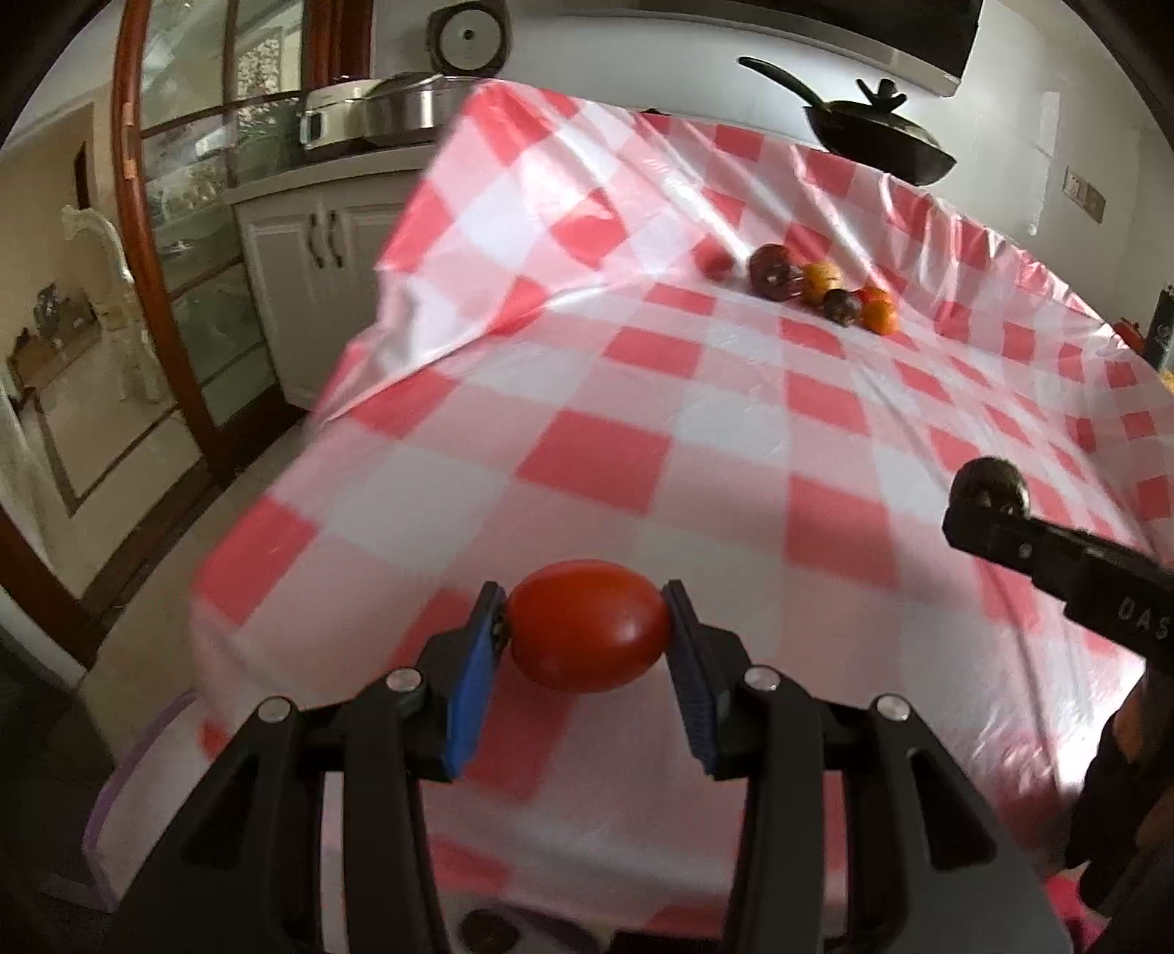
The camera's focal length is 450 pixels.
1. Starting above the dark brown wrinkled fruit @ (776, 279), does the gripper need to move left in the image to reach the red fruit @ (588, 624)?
Yes.
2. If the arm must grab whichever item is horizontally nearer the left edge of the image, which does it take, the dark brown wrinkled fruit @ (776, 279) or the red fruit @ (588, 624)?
The red fruit.
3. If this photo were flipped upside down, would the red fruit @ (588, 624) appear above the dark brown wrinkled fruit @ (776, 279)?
Yes.
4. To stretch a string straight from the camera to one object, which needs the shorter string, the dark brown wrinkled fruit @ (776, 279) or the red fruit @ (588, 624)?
The red fruit.
